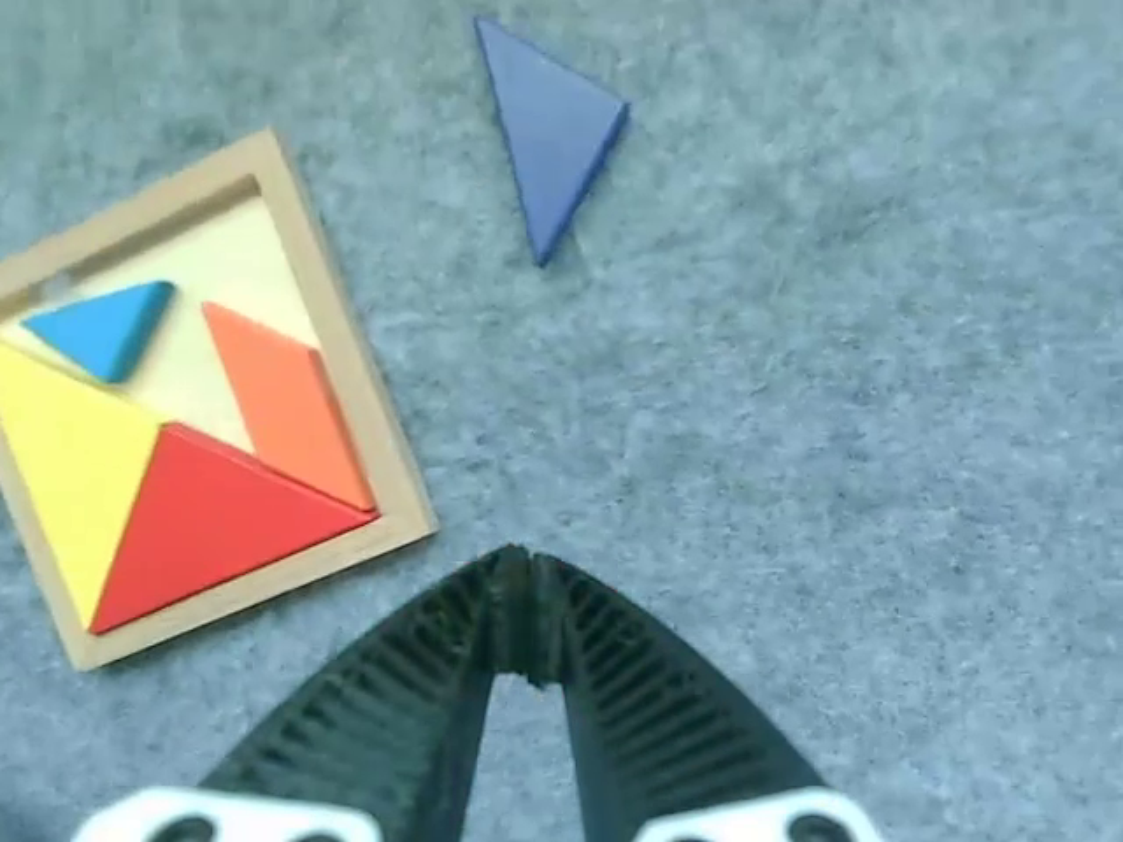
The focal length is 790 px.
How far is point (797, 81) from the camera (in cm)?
20.9
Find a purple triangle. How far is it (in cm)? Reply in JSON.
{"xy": [553, 132], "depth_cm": 20.9}
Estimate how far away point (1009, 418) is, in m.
0.208
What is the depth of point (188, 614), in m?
0.232
